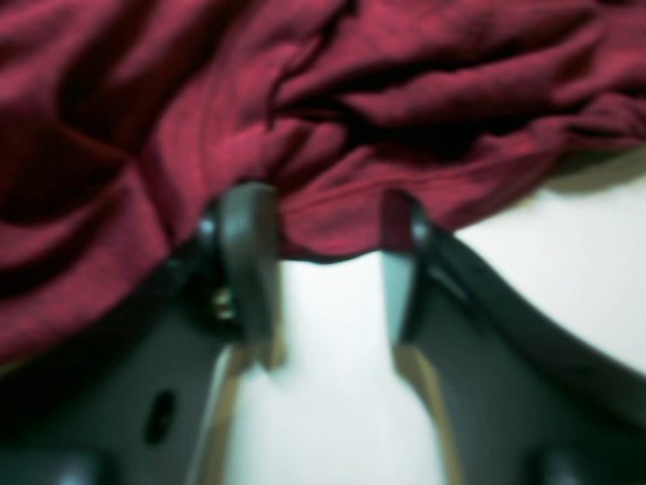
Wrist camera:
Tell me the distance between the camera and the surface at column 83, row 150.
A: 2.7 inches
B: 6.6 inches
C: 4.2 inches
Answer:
C
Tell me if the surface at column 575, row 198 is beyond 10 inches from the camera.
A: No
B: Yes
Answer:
A
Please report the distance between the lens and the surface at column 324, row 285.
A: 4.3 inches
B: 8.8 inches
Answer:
A
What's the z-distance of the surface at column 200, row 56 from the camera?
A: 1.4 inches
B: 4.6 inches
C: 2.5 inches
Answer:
B
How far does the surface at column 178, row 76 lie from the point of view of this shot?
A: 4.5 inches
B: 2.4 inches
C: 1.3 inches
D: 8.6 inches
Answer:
A
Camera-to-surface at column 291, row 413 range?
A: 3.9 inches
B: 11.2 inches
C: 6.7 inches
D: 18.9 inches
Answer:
A
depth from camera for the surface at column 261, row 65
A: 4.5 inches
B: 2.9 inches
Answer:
A
